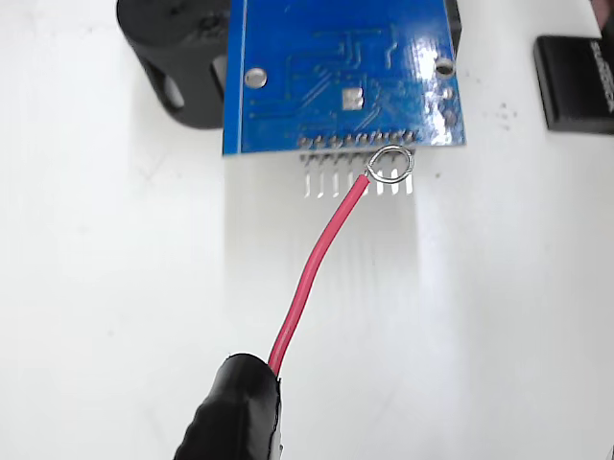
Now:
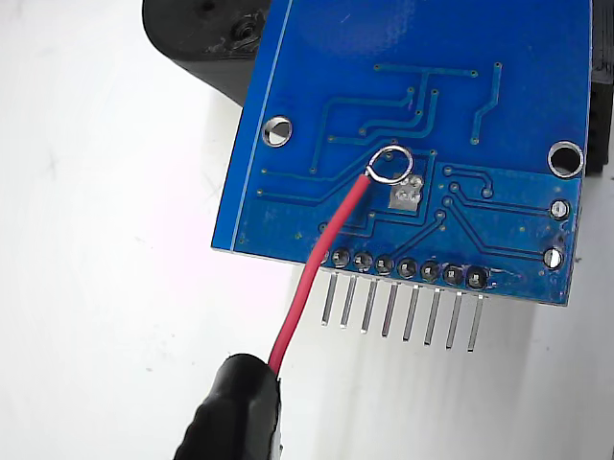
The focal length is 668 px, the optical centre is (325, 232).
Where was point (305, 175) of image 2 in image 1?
[283, 100]
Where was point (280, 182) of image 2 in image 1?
[266, 106]
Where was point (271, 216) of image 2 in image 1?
[265, 126]
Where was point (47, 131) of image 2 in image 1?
out of view
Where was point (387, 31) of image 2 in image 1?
[317, 13]
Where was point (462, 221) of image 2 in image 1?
[392, 109]
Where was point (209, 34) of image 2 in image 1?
[183, 30]
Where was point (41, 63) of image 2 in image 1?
out of view
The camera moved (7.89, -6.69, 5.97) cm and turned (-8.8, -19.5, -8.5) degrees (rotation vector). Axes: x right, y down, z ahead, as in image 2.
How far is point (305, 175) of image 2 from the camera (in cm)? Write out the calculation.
In image 1: (283, 100)
Lens distortion: small
With the camera's turn undone = (283, 100) rotated by (8.8, 19.5, 8.5) degrees = (549, -7)
Shift in x = 549 - 305 = 244 px
Pixels from centre = 549 - 325 = 224 px
Depth = (focal length * move right - pixels from centre * move ahead) / shift = (668 * 7.89 - 224 * 5.97) / 244 = (5270.52 - 1337.28) / 244 = 3933.24 / 244 = 16.1 cm
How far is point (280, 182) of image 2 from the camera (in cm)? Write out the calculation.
In image 1: (266, 106)
Lens distortion: small
With the camera's turn undone = (266, 106) rotated by (8.8, 19.5, 8.5) degrees = (529, -2)
Shift in x = 529 - 280 = 249 px
Pixels from centre = 529 - 325 = 204 px
Depth = (focal length * move right - pixels from centre * move ahead) / shift = (668 * 7.89 - 204 * 5.97) / 249 = (5270.52 - 1217.88) / 249 = 4052.64 / 249 = 16.3 cm
